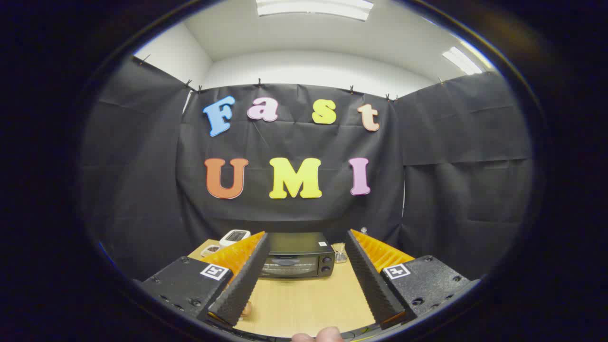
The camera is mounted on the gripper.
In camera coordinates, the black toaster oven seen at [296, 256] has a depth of 523 mm.
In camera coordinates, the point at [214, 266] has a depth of 65 mm.
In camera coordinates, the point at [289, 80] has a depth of 1110 mm.
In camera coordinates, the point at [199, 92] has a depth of 920 mm.
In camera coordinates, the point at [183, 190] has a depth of 857 mm.
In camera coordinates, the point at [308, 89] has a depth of 1104 mm.
